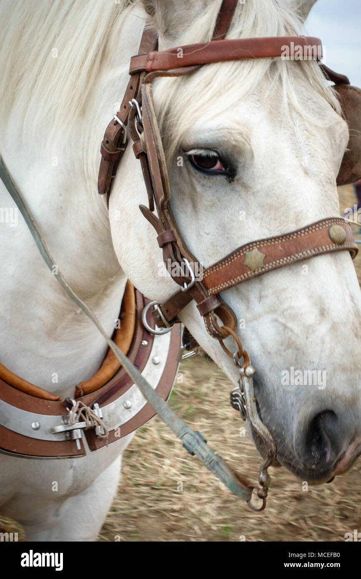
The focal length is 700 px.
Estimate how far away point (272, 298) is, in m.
0.87
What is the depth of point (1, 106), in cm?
108.9
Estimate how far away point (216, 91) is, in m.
0.89
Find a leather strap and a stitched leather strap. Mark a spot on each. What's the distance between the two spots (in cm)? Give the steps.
Leather strap: pixel (265, 262), depth ≈ 86.1 cm
Stitched leather strap: pixel (221, 52), depth ≈ 89.6 cm
Offset across the image ≈ 27.4 cm
Depth offset = 89.6 − 86.1 = 3.5 cm
Total distance = √(offset across the image² + depth offset²) = √(27.4² + 3.5²) = 27.6 cm
